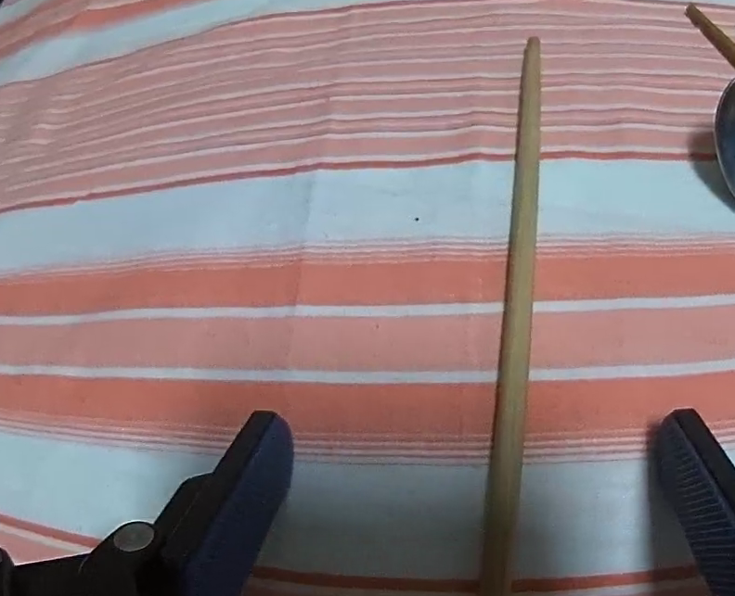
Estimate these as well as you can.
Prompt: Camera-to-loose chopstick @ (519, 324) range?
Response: 129mm.

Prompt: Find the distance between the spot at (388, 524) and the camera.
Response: 116mm.

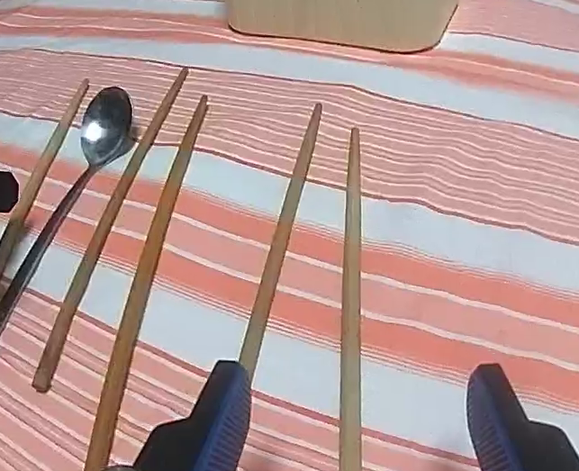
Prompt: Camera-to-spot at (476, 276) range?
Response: 214mm.

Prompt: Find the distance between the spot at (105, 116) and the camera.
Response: 291mm.

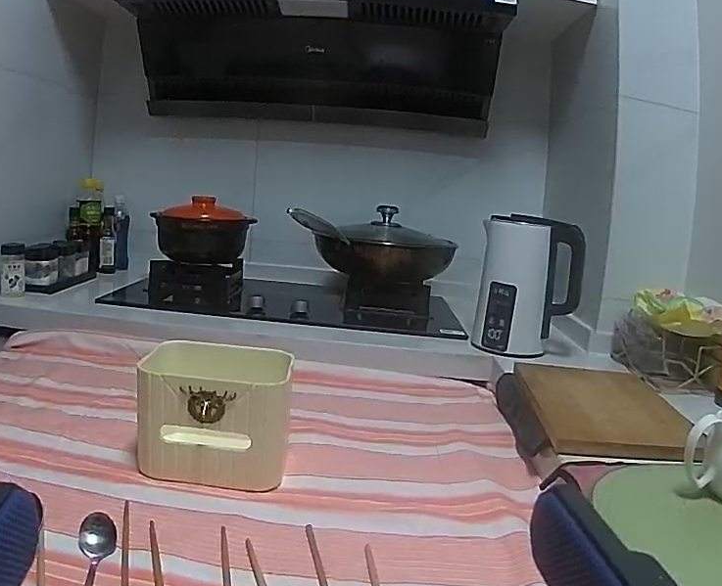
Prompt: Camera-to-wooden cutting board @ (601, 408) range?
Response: 757mm.

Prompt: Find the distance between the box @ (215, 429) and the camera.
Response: 606mm.

